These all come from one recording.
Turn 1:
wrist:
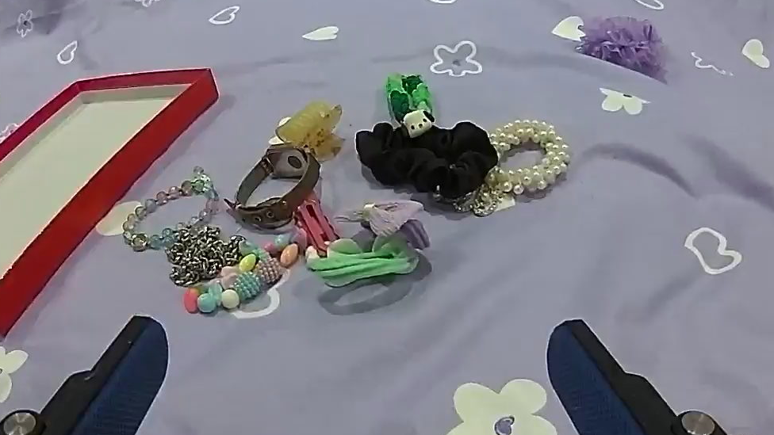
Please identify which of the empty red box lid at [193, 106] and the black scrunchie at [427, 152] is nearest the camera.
Comparing the empty red box lid at [193, 106] and the black scrunchie at [427, 152], the smaller distance from the camera belongs to the black scrunchie.
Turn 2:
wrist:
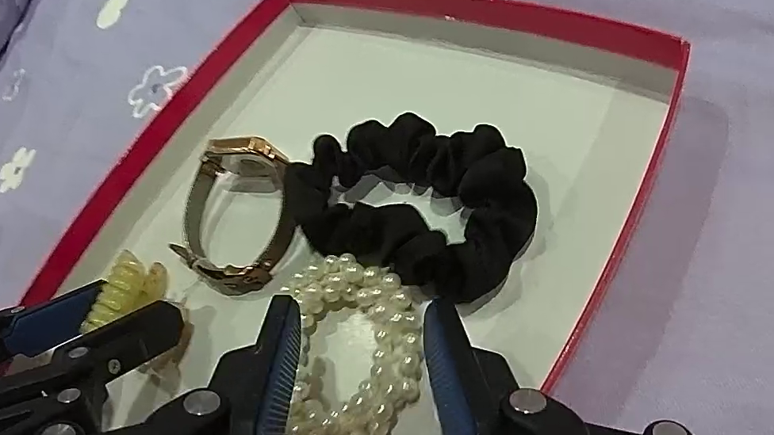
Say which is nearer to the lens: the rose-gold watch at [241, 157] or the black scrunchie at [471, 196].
From the camera's viewpoint, the closer of the rose-gold watch at [241, 157] and the black scrunchie at [471, 196] is the black scrunchie.
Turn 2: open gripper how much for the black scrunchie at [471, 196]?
A gripper closing on the black scrunchie at [471, 196] needs an opening of about 0.05 meters.
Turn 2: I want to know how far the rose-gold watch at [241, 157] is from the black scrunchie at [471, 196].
Going straight from the rose-gold watch at [241, 157] to the black scrunchie at [471, 196] covers 0.10 meters.
